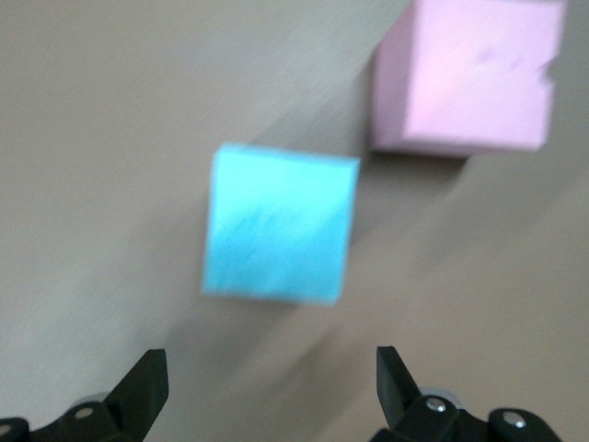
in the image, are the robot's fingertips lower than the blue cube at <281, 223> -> Yes.
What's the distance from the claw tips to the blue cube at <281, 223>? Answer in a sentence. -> Right now, the blue cube at <281, 223> is 6.2 centimeters from the gripper tips.
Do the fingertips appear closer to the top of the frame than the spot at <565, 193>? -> No.
